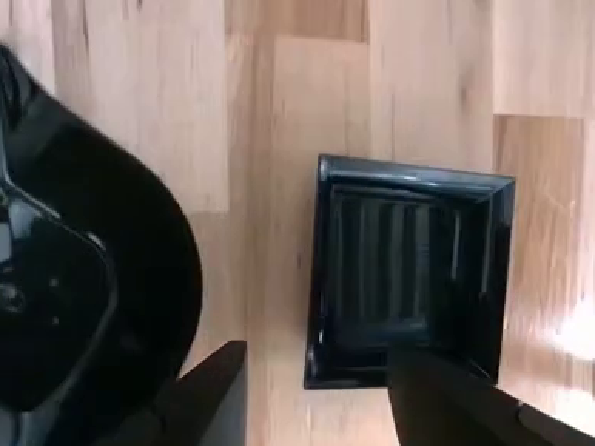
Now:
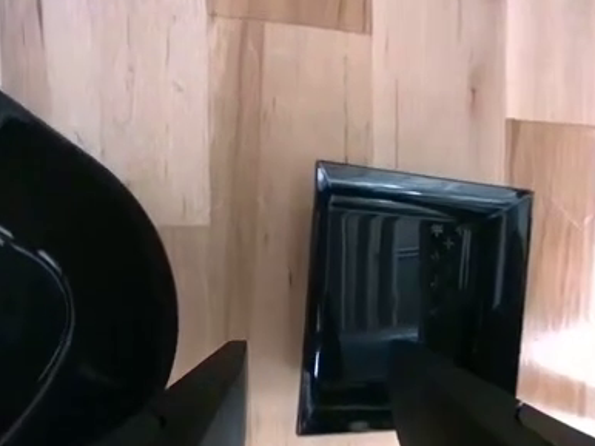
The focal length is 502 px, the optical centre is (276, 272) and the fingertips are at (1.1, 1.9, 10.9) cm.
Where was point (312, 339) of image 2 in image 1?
[317, 317]
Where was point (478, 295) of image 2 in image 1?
[468, 272]
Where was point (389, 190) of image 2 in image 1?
[384, 179]
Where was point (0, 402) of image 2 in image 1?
[58, 357]
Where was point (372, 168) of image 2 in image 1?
[370, 161]
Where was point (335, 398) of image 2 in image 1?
[337, 362]
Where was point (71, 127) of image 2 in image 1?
[113, 128]
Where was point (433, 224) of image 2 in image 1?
[426, 209]
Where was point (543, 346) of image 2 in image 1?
[529, 319]
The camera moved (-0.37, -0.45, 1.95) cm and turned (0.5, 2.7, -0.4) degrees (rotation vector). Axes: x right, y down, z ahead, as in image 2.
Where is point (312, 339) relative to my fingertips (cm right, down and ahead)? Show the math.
In image 1: (317, 317)
Lens distortion: small
Without the rotation = (317, 317) rotated by (-0.5, -2.7, 0.4) degrees = (293, 321)
Parallax in x = 293 - 312 = -19 px
Pixels from centre = 293 - 276 = 17 px
Depth = (focal length * move right - pixels from centre * move ahead) / parallax = (502 * (-0.37) - 17 * 1.95) / (-19) = (-185.74 - 33.15) / (-19) = -218.89 / (-19) = 11.5 cm
Right of the camera = (x - centre x) * depth / focal length = (312 - 276) * 11.5 / 502 = 0.8 cm
Down from the camera = (y - centre y) * depth / focal length = (339 - 272) * 11.5 / 502 = 1.5 cm
Offset = (right, down, depth) - fingertips = (0.8, 1.5, 11.5) - (1.1, 1.9, 10.9) = (-0.3, -0.4, 0.6) cm
Between the fingers? maybe
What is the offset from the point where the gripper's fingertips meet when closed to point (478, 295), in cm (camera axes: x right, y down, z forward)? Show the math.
In image 1: (468, 272)
Lens distortion: small
Without the rotation = (468, 272) rotated by (-0.5, -2.7, 0.4) degrees = (441, 278)
Parallax in x = 441 - 478 = -37 px
Pixels from centre = 441 - 276 = 165 px
Depth = (focal length * move right - pixels from centre * move ahead) / parallax = (502 * (-0.37) - 165 * 1.95) / (-37) = (-185.74 - 321.75) / (-37) = -507.49 / (-37) = 13.7 cm
Right of the camera = (x - centre x) * depth / focal length = (478 - 276) * 13.7 / 502 = 5.5 cm
Down from the camera = (y - centre y) * depth / focal length = (295 - 272) * 13.7 / 502 = 0.6 cm
Offset = (right, down, depth) - fingertips = (5.5, 0.6, 13.7) - (1.1, 1.9, 10.9) = (4.4, -1.3, 2.8) cm
Between the fingers? no
